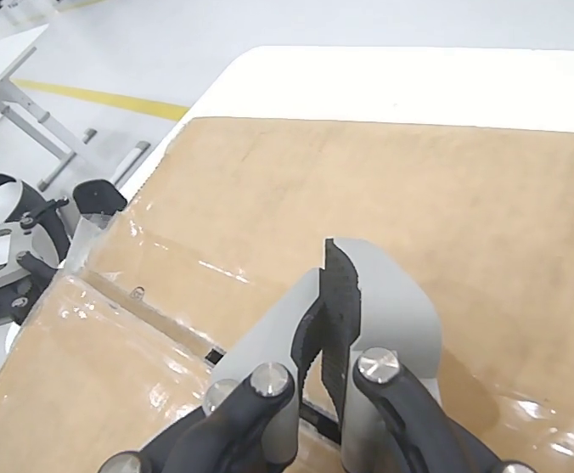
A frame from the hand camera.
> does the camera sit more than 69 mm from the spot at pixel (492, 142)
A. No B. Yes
B.
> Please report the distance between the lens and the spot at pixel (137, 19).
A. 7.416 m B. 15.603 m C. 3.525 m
C.
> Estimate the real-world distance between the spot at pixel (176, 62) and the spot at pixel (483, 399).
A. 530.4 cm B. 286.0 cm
B.
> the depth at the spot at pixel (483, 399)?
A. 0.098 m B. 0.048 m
A.
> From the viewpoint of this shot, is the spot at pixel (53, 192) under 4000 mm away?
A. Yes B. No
A.
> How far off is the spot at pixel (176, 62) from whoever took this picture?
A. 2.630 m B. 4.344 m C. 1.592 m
A.
